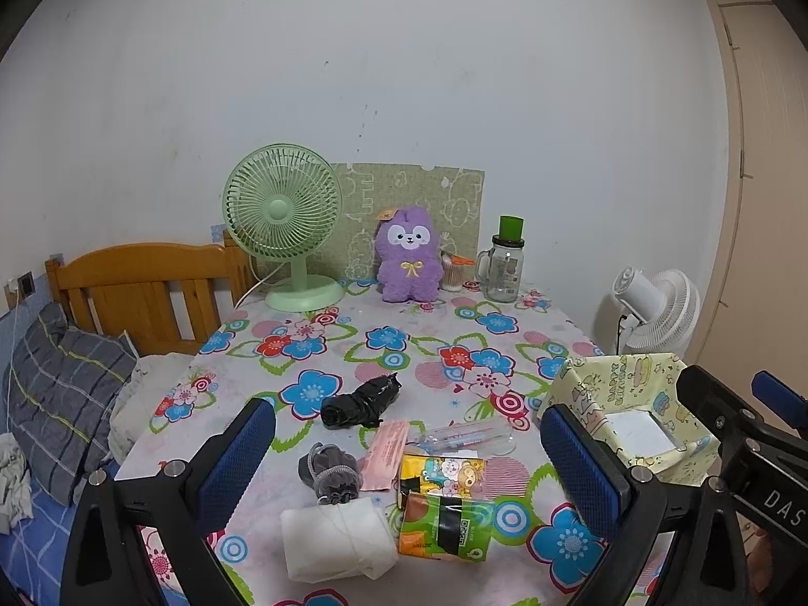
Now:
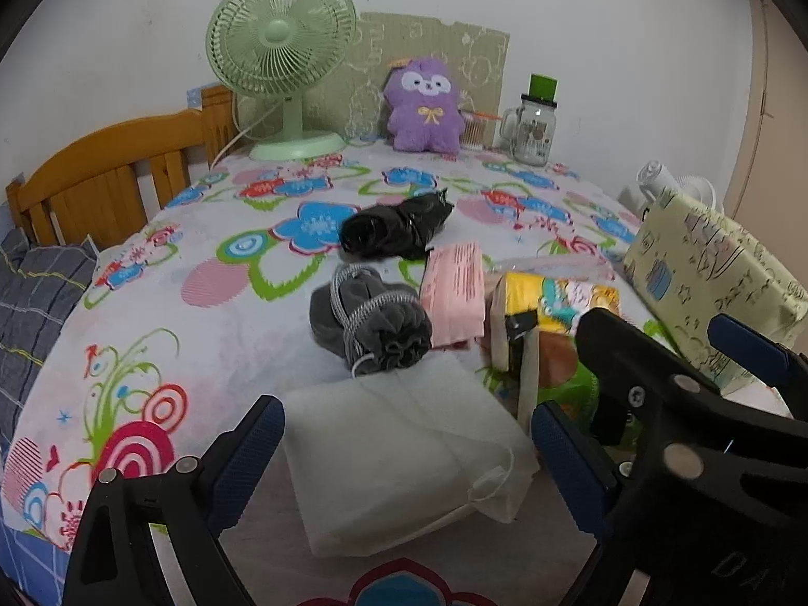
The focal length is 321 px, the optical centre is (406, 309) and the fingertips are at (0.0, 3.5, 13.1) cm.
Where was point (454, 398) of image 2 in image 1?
[361, 521]
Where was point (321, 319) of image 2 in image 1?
[304, 474]
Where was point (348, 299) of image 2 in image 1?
[316, 466]
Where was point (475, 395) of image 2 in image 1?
[373, 520]
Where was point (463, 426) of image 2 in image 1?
[361, 534]
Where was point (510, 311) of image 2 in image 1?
[403, 477]
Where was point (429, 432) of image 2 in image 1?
[345, 534]
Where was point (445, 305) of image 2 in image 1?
[375, 467]
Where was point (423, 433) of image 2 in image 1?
[342, 534]
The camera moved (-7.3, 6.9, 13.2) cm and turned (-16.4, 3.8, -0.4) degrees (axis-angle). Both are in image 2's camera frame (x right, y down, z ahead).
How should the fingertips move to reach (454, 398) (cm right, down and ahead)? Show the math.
In image 1: (361, 521)
Lens distortion: too large to triangulate
Estimated depth ~ 12.5 cm
Right of the camera ~ 2.0 cm
Down from the camera ~ 3.6 cm
Offset = (right, down, depth) - fingertips = (2.0, 3.6, 12.5) - (0.0, 3.5, 13.1) = (2.0, 0.1, -0.6) cm
Between the fingers? yes
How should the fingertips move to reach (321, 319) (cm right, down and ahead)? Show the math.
In image 1: (304, 474)
Lens distortion: too large to triangulate
Estimated depth ~ 15.1 cm
Right of the camera = (x - centre x) * depth / focal length = (321 - 406) * 15.1 / 321 = -4.0 cm
Down from the camera = (y - centre y) * depth / focal length = (319 - 309) * 15.1 / 321 = 0.5 cm
Offset = (right, down, depth) - fingertips = (-4.0, 0.5, 15.1) - (0.0, 3.5, 13.1) = (-4.0, -3.0, 2.0) cm
Between the fingers? no
